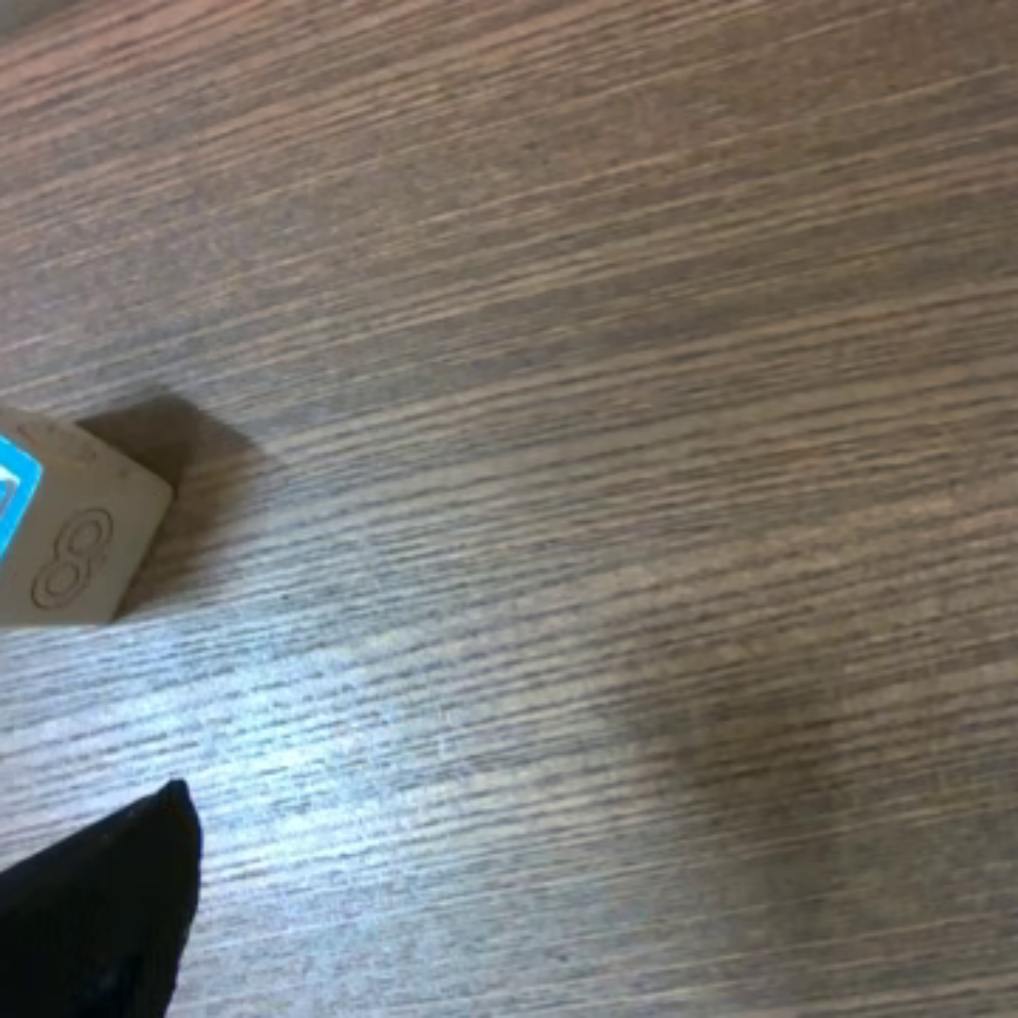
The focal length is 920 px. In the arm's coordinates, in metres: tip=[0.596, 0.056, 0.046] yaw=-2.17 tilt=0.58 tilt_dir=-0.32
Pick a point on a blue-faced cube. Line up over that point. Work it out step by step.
Blue-faced cube: pixel (7, 513)
Where the gripper would land: (700, 766)
Gap right in the image ≈ -0.105 m
Gap up in the image ≈ 0.038 m
Image right, in the arm's axes = (cos(yaw), sin(yaw)) = (cos(-2.17), sin(-2.17)) = (-0.564, -0.826)
Image up, in the arm's axes = (-sin(yaw), cos(yaw)) = (0.826, -0.564)
Move = gap right * image right + gap up * image up = -0.105 * (-0.564, -0.826) + 0.038 * (0.826, -0.564) = (0.091, 0.065) m
Target = tip + move = (0.596, 0.056) + (0.091, 0.065) = (0.687, 0.121) m
Length of the move = sqrt(0.091^2 + 0.065^2) = 0.112 m
Lined up before the move (within 0.02 m)? 0.112 >= 0.02, so no
